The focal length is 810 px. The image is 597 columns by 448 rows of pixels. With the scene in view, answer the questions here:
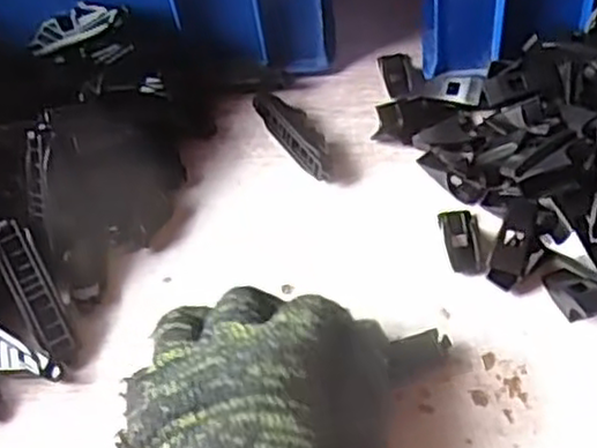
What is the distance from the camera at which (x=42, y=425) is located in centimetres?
39.4

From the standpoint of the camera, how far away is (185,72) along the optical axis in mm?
498

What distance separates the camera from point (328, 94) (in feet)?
1.684

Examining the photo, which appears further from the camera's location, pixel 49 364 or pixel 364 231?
pixel 364 231

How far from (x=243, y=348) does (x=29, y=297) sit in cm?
14.1

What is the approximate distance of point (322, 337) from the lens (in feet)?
1.099

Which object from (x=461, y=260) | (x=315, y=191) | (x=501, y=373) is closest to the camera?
(x=501, y=373)

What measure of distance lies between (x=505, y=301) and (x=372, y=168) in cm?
11.7

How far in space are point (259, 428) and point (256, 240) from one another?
16.1cm

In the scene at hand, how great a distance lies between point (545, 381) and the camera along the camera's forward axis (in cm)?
37.5

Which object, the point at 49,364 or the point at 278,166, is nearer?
the point at 49,364

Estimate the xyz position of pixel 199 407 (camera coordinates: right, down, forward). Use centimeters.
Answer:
(-3.9, 7.1, 31.6)

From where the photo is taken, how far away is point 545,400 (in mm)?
370

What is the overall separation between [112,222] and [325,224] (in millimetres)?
116

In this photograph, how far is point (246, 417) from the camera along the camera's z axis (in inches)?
12.00

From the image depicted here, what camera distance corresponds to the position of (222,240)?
1.473ft

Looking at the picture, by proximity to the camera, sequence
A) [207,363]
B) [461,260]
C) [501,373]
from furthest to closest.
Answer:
[461,260]
[501,373]
[207,363]

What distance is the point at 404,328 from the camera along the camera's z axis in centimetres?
40.2

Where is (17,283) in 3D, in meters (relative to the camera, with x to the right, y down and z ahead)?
(-0.141, 0.030, 0.410)

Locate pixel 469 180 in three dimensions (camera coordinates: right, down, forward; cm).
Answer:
(9.6, -2.4, 45.1)

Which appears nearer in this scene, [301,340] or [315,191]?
[301,340]

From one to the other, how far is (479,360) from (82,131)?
24.3 cm

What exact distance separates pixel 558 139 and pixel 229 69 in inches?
8.07
